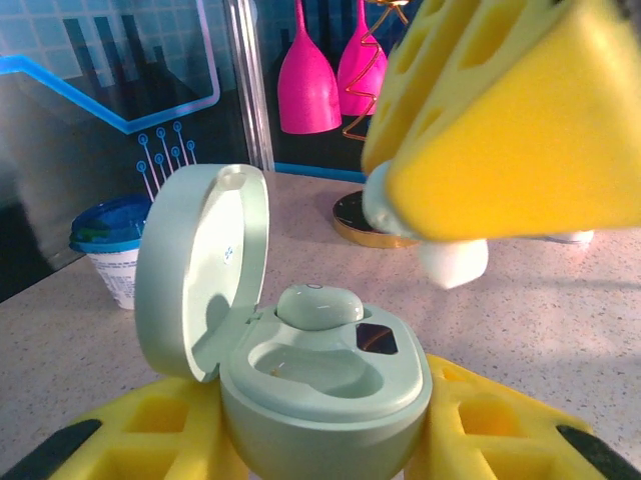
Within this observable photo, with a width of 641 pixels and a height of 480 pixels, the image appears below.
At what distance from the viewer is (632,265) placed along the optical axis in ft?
1.482

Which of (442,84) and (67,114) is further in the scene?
(67,114)

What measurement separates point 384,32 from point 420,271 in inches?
15.95

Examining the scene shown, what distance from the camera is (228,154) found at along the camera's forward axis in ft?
2.601

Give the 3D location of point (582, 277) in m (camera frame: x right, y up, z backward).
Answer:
(0.298, -0.043, -0.439)

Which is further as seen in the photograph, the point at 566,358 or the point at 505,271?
the point at 505,271

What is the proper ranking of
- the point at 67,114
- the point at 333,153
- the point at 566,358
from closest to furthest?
1. the point at 566,358
2. the point at 67,114
3. the point at 333,153

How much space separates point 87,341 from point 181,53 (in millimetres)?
482

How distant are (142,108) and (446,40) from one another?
2.063 feet

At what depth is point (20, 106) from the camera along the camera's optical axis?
0.459 m

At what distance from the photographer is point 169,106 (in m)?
0.644

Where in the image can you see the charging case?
(331, 395)

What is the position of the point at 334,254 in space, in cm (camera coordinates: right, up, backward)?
(1.8, -2.0, -51.8)

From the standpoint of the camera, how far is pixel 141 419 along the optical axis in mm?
65

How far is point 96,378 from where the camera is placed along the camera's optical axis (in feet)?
1.192

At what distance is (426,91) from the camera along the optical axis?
77mm

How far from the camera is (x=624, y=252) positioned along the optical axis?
0.474 metres

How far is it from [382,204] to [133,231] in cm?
37.8
